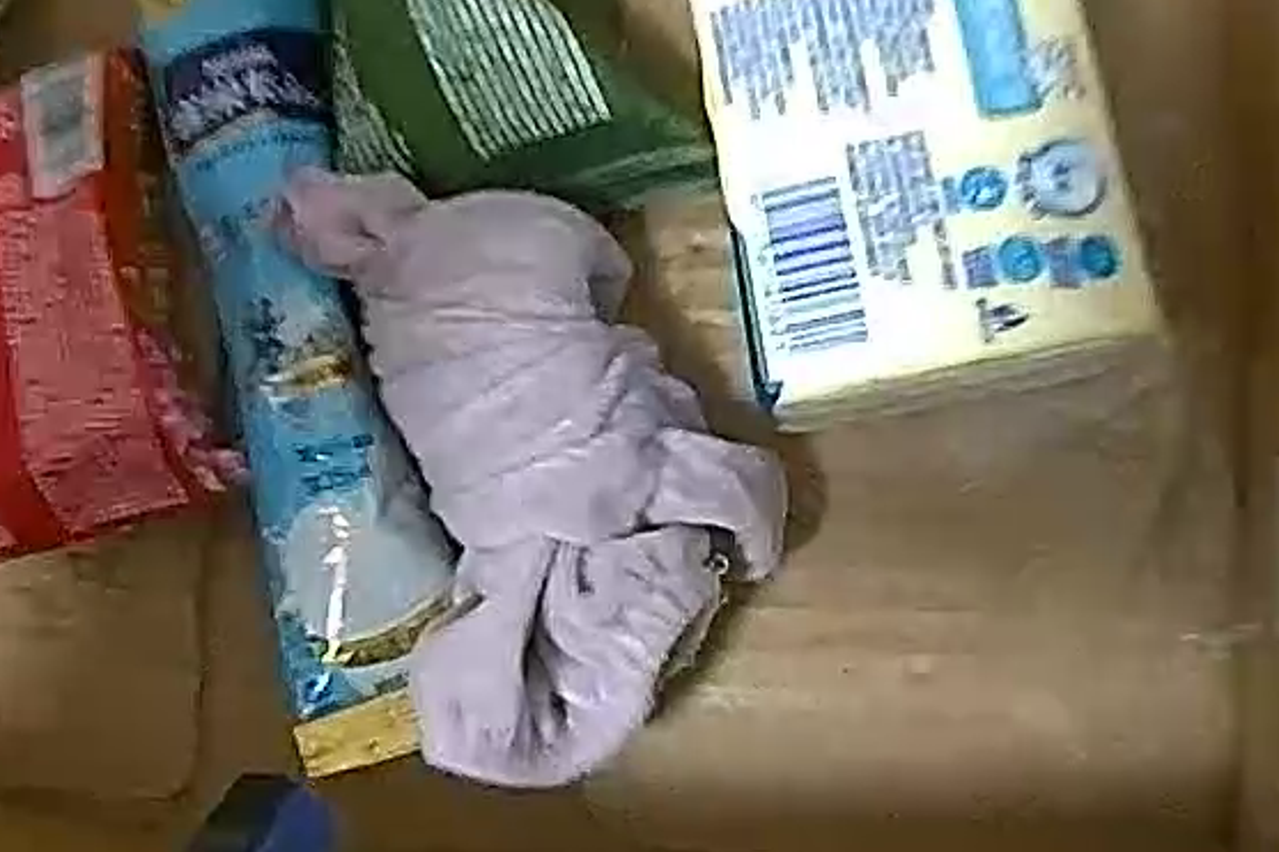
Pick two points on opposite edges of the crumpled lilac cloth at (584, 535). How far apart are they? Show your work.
Physical size ≈ 9.4 cm
Opposite edges: (501, 188), (633, 737)
Size in pixels = √((633 - 501)² + (737 - 188)²) = 565 px
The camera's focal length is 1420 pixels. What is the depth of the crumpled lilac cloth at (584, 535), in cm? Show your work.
Depth = focal length · physical size / size in pixels = 1420 · 9.4 / 565 = 23.6 cm
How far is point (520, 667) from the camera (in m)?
0.214
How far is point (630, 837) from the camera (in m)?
0.248
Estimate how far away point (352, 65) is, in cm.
23.8
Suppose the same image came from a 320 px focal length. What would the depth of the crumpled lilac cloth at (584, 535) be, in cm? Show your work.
Depth = focal length · physical size / size in pixels = 320 · 9.4 / 565 = 5.3 cm
